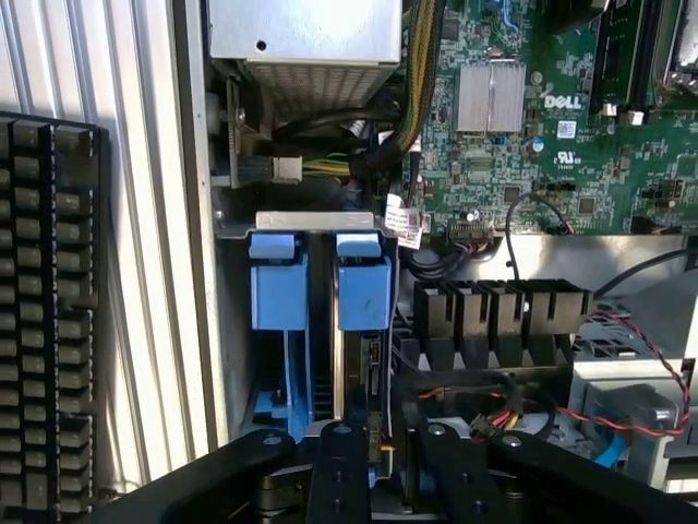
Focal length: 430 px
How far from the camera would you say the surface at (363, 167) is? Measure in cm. 22.9 cm
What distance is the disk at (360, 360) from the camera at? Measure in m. 0.186 m
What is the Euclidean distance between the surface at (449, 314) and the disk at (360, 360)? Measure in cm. 8.1 cm
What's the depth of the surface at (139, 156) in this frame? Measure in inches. 12.0 in
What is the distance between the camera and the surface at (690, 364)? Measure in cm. 26.0 cm
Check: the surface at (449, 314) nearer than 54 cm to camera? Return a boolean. True
